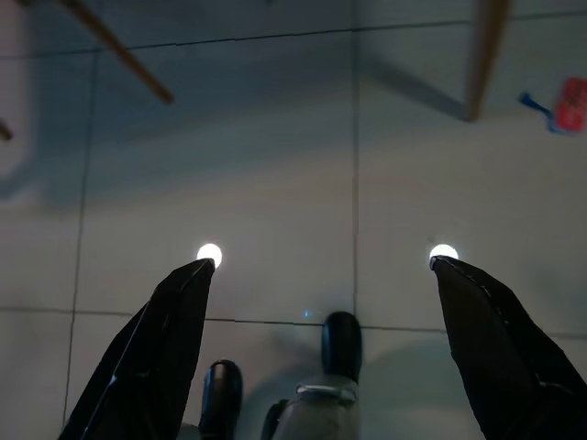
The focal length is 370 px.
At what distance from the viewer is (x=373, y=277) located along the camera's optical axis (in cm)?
65.2

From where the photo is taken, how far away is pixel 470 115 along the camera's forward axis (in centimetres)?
64.7

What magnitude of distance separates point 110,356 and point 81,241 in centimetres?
84.0

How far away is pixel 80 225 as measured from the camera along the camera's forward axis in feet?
2.651

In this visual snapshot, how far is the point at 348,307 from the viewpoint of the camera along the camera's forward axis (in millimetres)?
653

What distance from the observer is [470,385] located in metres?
0.089

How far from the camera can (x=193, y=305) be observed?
0.093m

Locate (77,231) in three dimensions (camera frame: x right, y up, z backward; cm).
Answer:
(-46.8, -3.7, -80.5)

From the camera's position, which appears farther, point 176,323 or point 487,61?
point 487,61

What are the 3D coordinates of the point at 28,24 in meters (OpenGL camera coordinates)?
(-0.637, 0.462, -0.897)

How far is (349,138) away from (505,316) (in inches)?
25.88

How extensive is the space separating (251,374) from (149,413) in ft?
2.129

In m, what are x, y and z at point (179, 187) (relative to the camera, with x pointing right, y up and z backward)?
(-0.247, 0.060, -0.812)

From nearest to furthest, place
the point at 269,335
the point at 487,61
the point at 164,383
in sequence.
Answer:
the point at 164,383, the point at 487,61, the point at 269,335

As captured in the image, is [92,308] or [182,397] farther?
[92,308]

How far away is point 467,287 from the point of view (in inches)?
3.58

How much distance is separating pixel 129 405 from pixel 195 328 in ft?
0.092

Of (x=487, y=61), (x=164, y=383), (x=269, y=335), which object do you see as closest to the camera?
(x=164, y=383)

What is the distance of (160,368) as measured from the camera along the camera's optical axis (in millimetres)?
71

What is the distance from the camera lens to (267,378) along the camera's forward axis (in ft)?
2.166

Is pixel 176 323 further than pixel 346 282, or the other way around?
pixel 346 282

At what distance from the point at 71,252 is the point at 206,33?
573 millimetres
